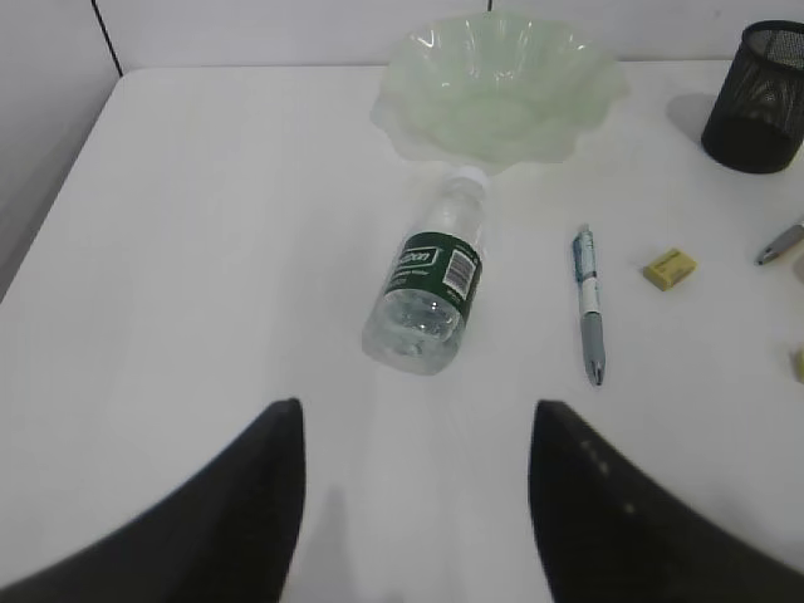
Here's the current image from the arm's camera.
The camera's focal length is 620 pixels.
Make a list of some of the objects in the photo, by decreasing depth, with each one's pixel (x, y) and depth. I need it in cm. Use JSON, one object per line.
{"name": "pale green bowl", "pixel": [494, 92], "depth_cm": 62.2}
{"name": "black mesh pen holder", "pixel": [755, 123], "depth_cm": 51.0}
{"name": "gray pen", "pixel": [793, 235], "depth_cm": 47.4}
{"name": "gray pen", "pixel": [583, 248], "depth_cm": 46.7}
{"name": "small yellow block", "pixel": [670, 269], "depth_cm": 45.0}
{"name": "clear plastic bottle", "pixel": [417, 323], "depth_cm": 37.9}

